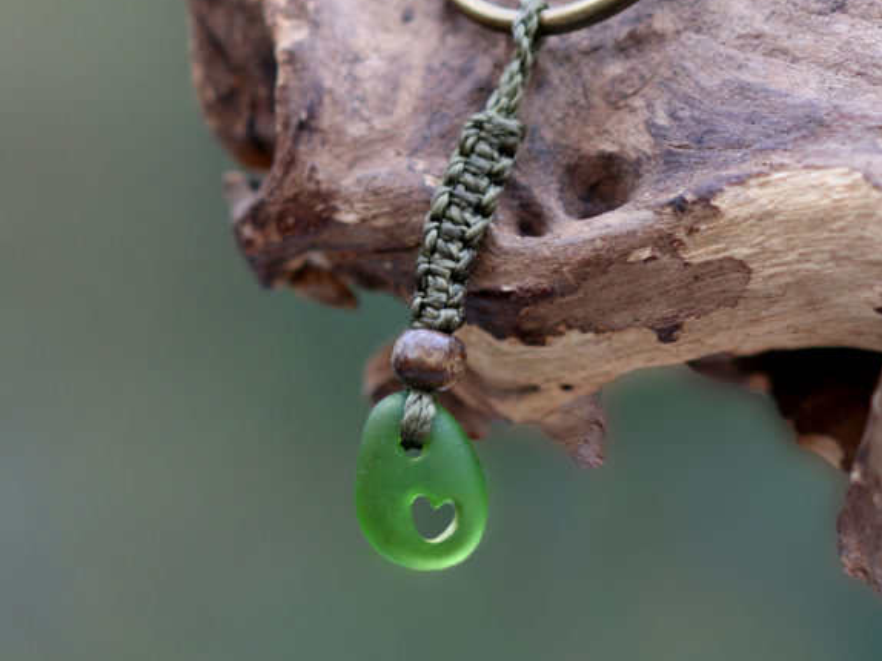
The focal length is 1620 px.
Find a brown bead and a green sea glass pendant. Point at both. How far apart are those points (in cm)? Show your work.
Brown bead: pixel (427, 358), depth: about 16.1 cm
Green sea glass pendant: pixel (414, 481), depth: about 16.3 cm
Gap across the image: about 1.3 cm
Depth gap = 16.3 - 16.1 = 0.2 cm
Straight-line distance = sqrt(gap across the image^2 + depth gap^2) = sqrt(1.3^2 + 0.2^2) = 1.3 cm
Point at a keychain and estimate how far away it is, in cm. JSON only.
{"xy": [466, 206], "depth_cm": 16.3}
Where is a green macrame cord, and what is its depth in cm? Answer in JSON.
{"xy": [469, 209], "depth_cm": 16.3}
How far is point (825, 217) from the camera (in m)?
0.15
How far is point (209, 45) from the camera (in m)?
0.20
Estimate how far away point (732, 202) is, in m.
0.16
